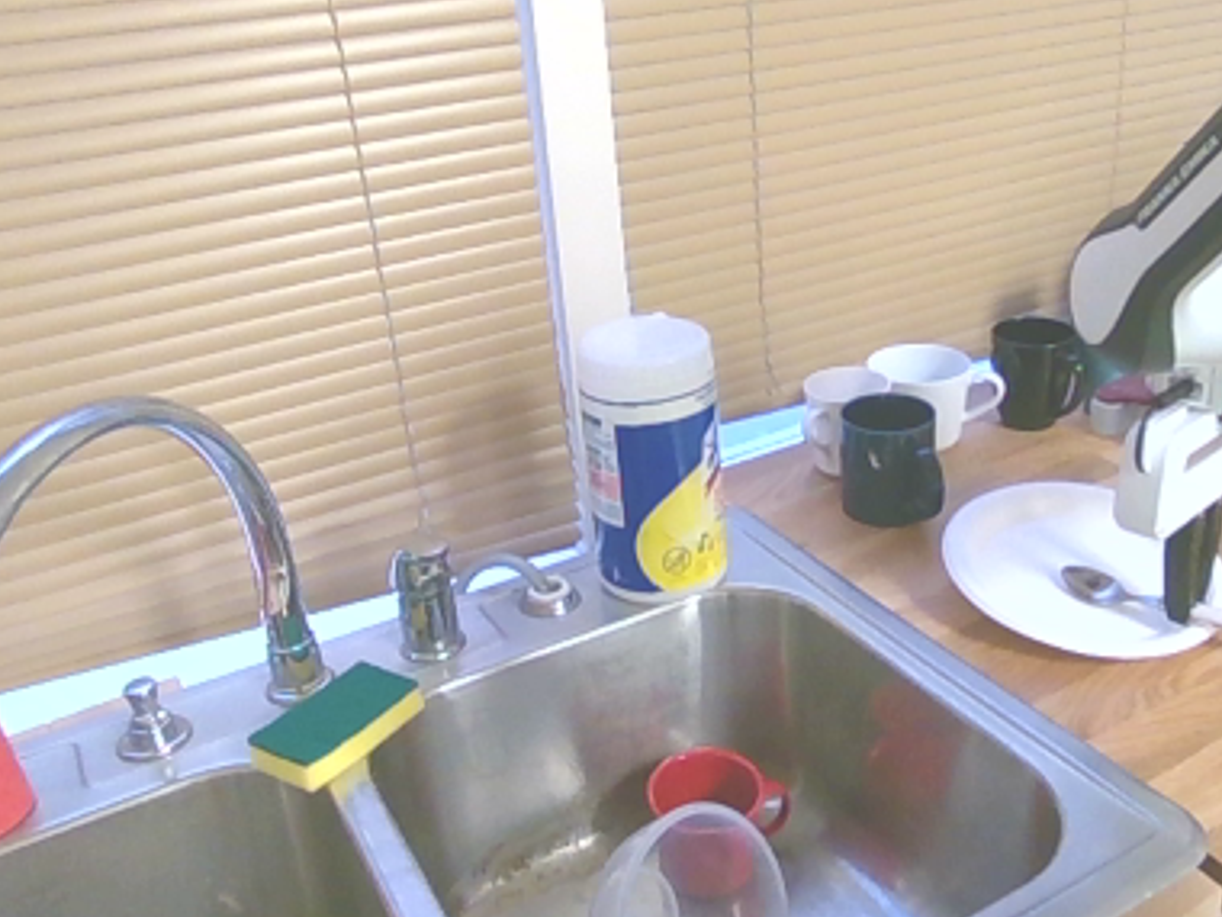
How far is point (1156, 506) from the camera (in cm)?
82.5
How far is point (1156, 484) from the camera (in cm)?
82.2
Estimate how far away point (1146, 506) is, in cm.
82.9
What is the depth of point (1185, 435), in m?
0.83
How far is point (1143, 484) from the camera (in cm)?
82.8
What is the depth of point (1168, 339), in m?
0.73
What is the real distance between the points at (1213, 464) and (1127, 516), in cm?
8.4
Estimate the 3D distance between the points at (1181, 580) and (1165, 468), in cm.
13.5
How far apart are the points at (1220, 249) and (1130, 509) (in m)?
0.24
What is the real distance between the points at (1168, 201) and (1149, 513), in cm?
23.9
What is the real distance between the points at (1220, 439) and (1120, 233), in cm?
22.8
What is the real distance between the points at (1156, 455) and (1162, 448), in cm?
0.6
